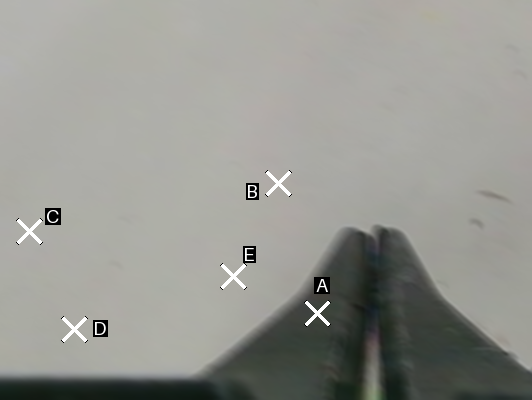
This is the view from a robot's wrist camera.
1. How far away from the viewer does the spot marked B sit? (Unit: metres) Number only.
0.454
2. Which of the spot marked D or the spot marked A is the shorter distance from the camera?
spot marked A
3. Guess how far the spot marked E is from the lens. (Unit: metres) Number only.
0.447
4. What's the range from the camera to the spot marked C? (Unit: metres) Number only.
0.514
